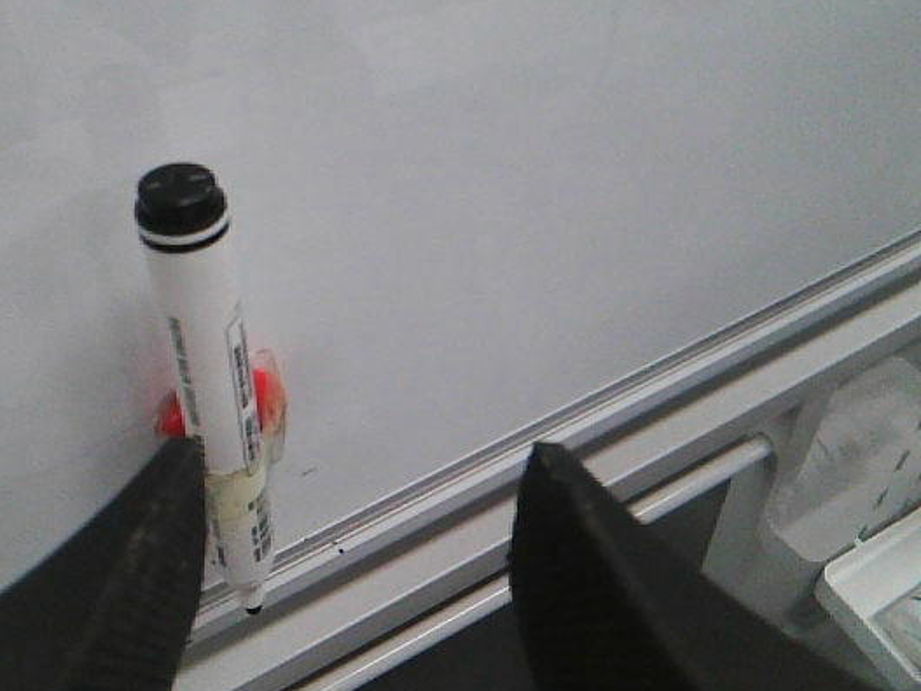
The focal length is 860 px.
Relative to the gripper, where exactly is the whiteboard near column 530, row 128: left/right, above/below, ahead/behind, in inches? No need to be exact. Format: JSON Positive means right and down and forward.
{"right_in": 2, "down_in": -1, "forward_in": 4}

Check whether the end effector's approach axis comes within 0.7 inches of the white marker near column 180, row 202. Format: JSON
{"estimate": false}

